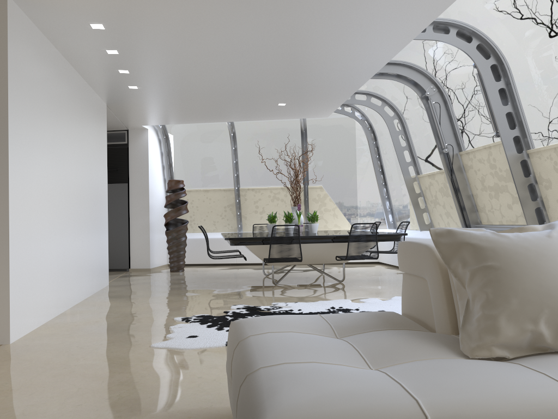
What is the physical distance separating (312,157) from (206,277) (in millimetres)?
3755

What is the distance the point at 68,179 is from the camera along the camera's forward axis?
568 centimetres

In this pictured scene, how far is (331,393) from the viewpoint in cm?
132

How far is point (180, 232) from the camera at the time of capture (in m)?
9.46

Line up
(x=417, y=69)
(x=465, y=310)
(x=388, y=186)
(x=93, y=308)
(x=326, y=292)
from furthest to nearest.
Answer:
(x=388, y=186) > (x=417, y=69) > (x=326, y=292) > (x=93, y=308) > (x=465, y=310)

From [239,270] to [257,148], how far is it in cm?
281

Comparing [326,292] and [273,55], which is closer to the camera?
[273,55]

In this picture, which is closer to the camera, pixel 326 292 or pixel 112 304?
pixel 112 304

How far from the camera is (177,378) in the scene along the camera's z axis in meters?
3.00

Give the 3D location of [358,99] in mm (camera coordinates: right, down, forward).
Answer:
(1508, -2089, 9193)

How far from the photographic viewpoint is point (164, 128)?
10556mm

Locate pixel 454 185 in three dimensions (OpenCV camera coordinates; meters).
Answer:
(2.63, -0.36, 7.24)

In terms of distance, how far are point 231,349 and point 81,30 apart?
401 cm

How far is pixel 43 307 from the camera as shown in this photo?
15.6ft

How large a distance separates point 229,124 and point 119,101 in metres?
2.93

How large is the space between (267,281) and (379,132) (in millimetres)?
4232

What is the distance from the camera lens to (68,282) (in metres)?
5.61

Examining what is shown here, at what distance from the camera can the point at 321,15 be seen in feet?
15.0

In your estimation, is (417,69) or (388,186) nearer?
(417,69)

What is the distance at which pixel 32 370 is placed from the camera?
3.22 metres

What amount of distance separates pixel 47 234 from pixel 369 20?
3856mm

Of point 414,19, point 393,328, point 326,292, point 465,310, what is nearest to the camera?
point 465,310

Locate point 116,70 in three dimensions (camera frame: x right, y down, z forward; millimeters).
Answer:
(-2039, -1751, 6077)
